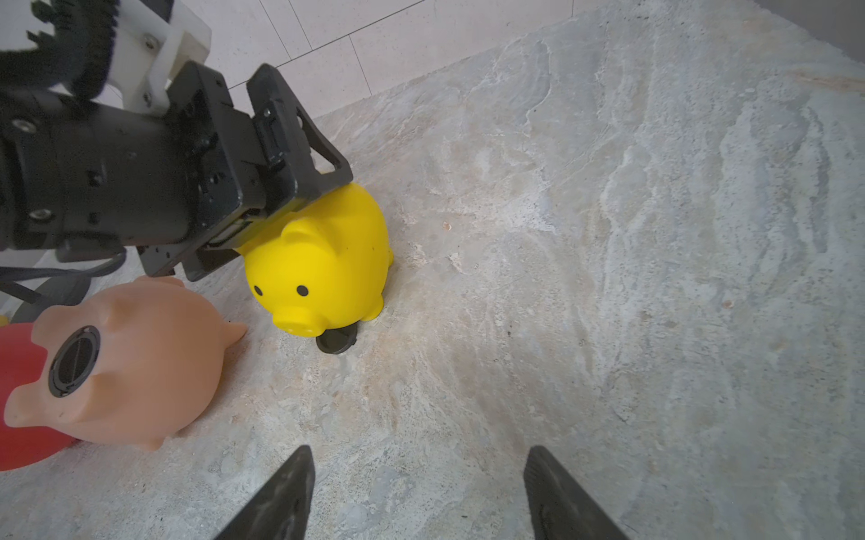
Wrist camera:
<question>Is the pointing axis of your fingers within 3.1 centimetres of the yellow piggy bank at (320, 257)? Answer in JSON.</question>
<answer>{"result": false}</answer>
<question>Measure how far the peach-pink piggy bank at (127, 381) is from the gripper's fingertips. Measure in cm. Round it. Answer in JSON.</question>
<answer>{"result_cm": 21}</answer>
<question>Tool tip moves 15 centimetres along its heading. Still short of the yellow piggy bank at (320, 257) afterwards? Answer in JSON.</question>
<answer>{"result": false}</answer>
